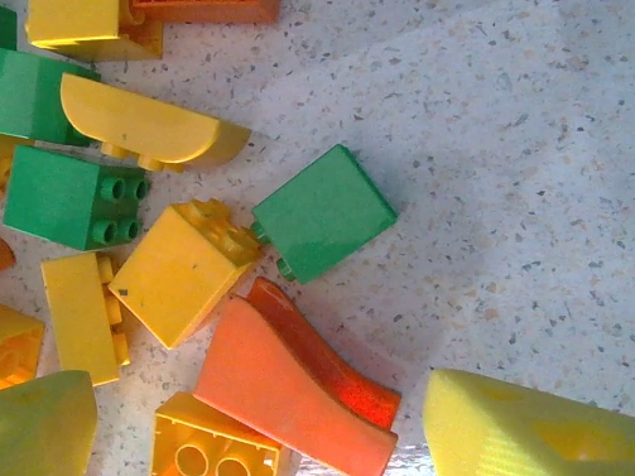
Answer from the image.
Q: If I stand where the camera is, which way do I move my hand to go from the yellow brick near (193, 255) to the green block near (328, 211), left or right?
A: Right
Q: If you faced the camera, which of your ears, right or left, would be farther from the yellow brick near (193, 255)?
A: Left
